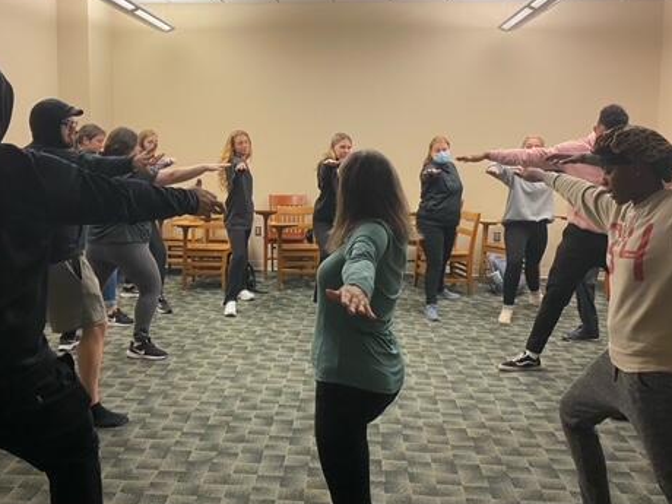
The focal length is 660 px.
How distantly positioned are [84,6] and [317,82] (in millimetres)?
2847

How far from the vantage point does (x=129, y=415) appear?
3.57 metres

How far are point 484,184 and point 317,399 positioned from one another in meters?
6.45

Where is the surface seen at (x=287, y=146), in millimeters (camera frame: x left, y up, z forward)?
(603, 1293, 8072)

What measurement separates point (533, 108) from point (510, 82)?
0.42 m

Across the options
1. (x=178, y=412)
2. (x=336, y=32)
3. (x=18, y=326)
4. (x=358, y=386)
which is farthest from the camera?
(x=336, y=32)

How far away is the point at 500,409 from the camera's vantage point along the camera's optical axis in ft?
12.6

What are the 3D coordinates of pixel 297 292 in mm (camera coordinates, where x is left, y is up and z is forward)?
(402, -417, 6841)

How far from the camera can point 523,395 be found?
13.4ft

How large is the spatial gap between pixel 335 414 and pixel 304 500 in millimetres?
952

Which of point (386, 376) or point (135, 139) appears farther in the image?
point (135, 139)

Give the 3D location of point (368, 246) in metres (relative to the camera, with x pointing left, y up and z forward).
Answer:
(-0.09, 0.02, 1.89)

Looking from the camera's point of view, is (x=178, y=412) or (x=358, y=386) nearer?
(x=358, y=386)

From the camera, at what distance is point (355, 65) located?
26.0ft

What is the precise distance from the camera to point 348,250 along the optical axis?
1921 mm

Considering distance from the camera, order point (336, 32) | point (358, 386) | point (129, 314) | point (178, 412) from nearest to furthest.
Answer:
point (358, 386)
point (178, 412)
point (129, 314)
point (336, 32)

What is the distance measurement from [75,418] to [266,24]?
22.9ft

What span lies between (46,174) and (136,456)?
197 centimetres

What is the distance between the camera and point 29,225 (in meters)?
1.48

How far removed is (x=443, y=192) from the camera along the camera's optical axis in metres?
5.94

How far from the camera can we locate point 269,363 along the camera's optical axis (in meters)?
4.55

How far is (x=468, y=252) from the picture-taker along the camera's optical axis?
24.2 feet

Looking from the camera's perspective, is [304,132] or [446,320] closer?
[446,320]
